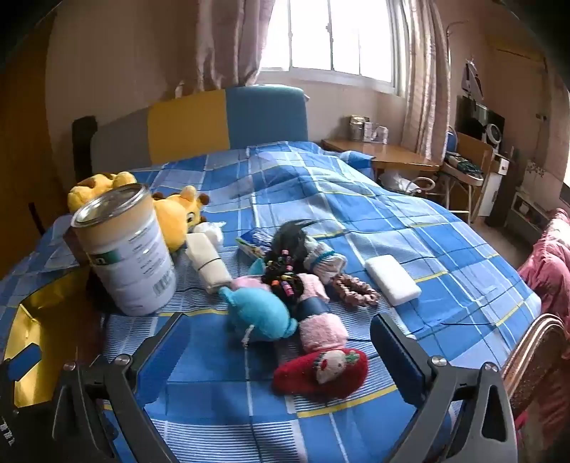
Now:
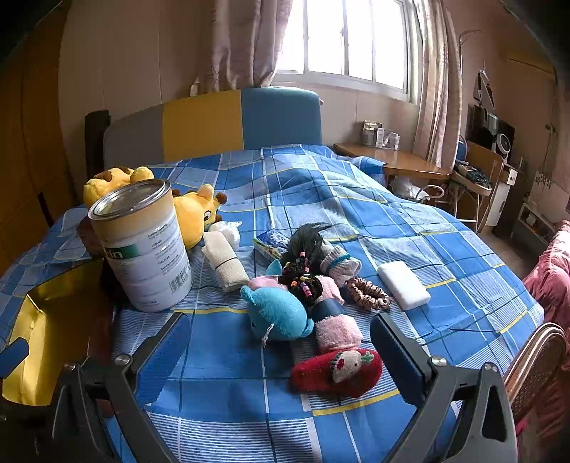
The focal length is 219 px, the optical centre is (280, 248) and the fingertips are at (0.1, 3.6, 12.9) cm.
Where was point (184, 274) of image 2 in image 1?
[168, 277]
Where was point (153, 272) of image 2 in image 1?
[135, 276]
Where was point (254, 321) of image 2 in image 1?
[235, 322]
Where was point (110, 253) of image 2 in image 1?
[93, 260]
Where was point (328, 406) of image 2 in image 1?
[314, 408]
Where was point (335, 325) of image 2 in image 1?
[318, 325]
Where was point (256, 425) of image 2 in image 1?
[240, 427]
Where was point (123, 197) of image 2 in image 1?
[104, 203]
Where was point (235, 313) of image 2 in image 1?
[219, 315]
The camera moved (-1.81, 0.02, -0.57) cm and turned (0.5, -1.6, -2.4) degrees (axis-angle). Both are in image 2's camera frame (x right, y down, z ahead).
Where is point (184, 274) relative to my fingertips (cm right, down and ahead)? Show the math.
In image 1: (168, 277)
Lens distortion: too large to triangulate
Depth by eye ≈ 30.7 cm
Right of the camera ≈ -14.4 cm
Down from the camera ≈ 3.9 cm
From the fingertips = (right, down, depth) - fingertips = (-14.4, 3.9, 30.7) - (0.1, 3.6, 12.9) = (-14.5, 0.3, 17.8) cm
Would the fingertips close on that exact spot? no
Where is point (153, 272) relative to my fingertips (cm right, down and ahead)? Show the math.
In image 1: (135, 276)
Lens distortion: too large to triangulate
Depth by eye ≈ 25.1 cm
Right of the camera ≈ -16.6 cm
Down from the camera ≈ 3.1 cm
From the fingertips = (right, down, depth) - fingertips = (-16.6, 3.1, 25.1) - (0.1, 3.6, 12.9) = (-16.7, -0.5, 12.2) cm
Would the fingertips close on that exact spot? no
